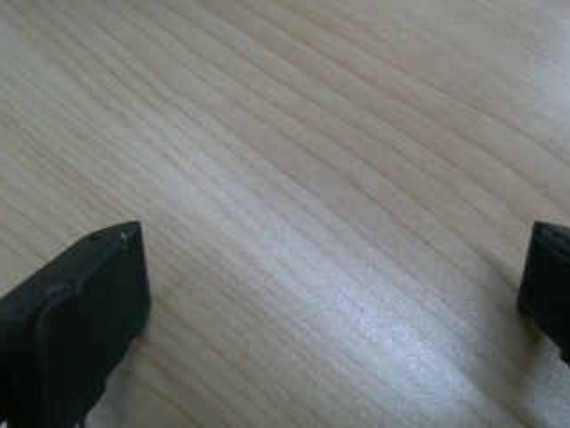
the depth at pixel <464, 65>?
132 mm or so.
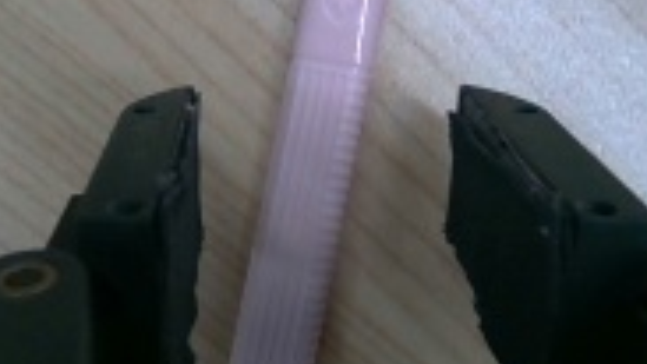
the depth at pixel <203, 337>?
127 mm or so.
